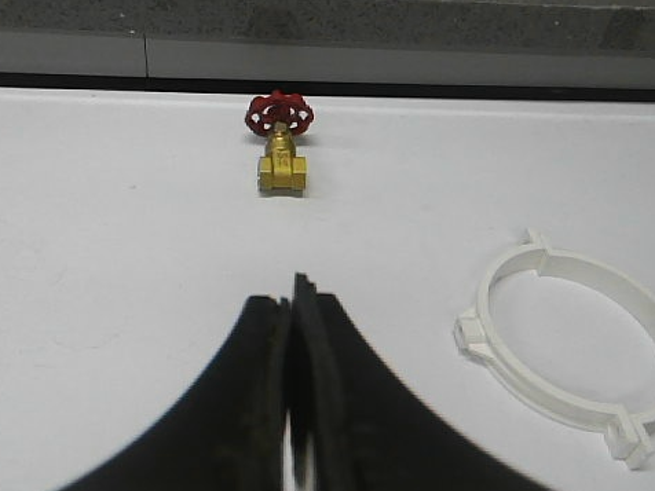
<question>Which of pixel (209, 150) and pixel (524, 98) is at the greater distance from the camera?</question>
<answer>pixel (524, 98)</answer>
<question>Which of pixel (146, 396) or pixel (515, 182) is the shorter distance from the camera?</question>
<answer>pixel (146, 396)</answer>
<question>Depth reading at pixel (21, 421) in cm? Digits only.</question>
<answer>35.4</answer>
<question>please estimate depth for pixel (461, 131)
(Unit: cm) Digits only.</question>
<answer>56.3</answer>
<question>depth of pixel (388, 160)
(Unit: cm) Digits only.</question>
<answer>52.9</answer>
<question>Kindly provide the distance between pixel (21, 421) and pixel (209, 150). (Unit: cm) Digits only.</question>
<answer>23.9</answer>
